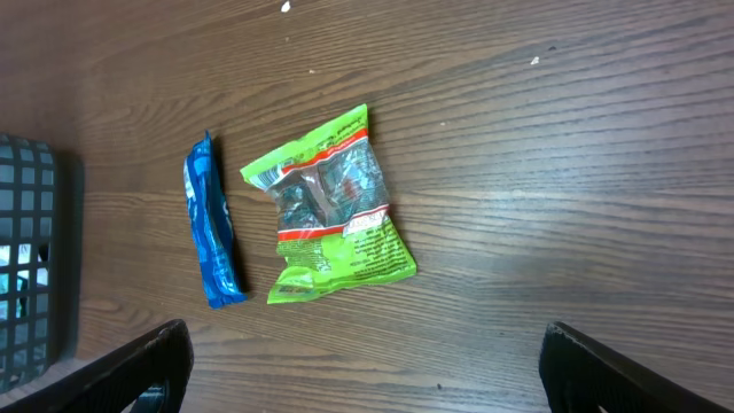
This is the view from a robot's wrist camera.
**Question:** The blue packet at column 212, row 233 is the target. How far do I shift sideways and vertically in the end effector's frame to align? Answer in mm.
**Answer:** left 166 millimeters and down 125 millimeters

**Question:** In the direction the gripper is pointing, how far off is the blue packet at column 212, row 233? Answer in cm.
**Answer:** 28.1 centimeters

